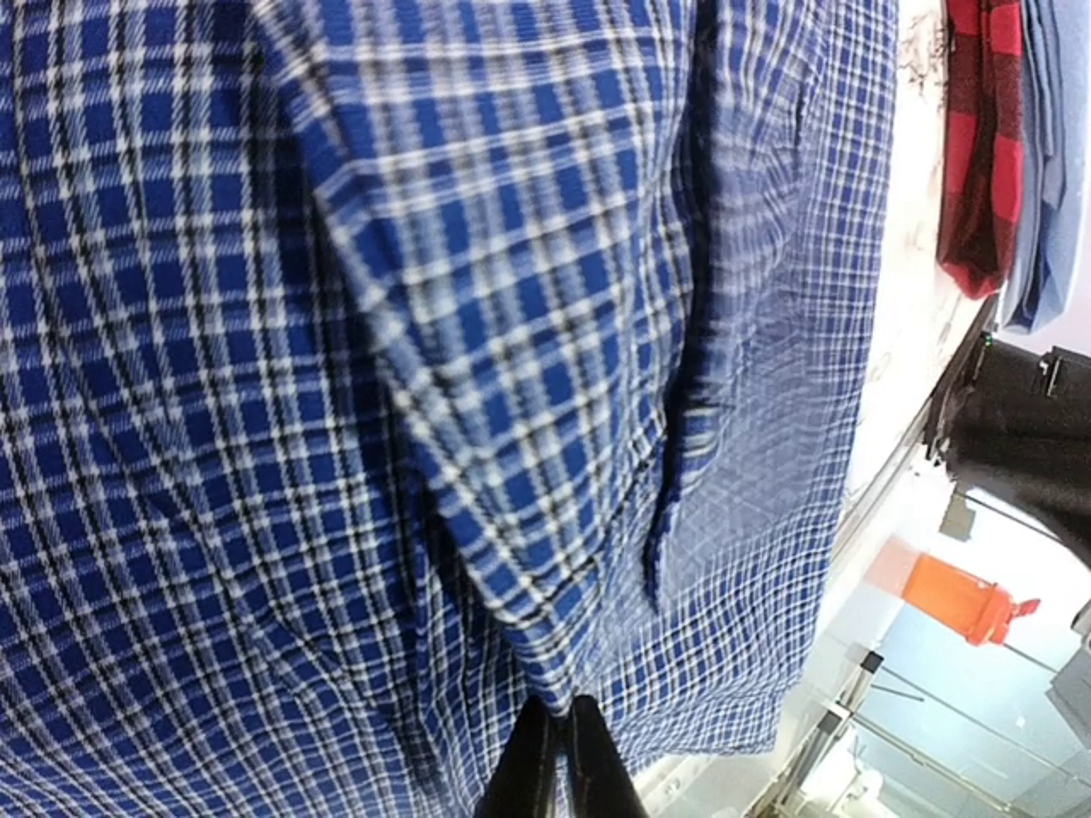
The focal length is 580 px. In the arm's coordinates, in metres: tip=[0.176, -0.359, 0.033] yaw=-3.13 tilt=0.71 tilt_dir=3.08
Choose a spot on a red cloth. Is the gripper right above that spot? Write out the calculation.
Red cloth: at (982, 171)
Going straight down, the gripper lands at: (510, 670)
Offset right in the picture ≈ 0.262 m
Offset up in the picture ≈ 0.098 m
Picture right, in the arm's axes = (cos(yaw), sin(yaw)) = (cos(-3.13), sin(-3.13)) = (-1.000, -0.012)
Picture up, in the arm's axes = (-sin(yaw), cos(yaw)) = (0.012, -1.000)
Move = offset right * picture right + offset up * picture up = 0.262 * (-1.000, -0.012) + 0.098 * (0.012, -1.000) = (-0.261, -0.101) m
Target = tip + move = (0.176, -0.359) + (-0.261, -0.101) = (-0.085, -0.460) m
Distance to move = sqrt((-0.261)^2 + (-0.101)^2) = 0.280 m
Lined up (within 0.02 m)? 0.280 >= 0.02, so no
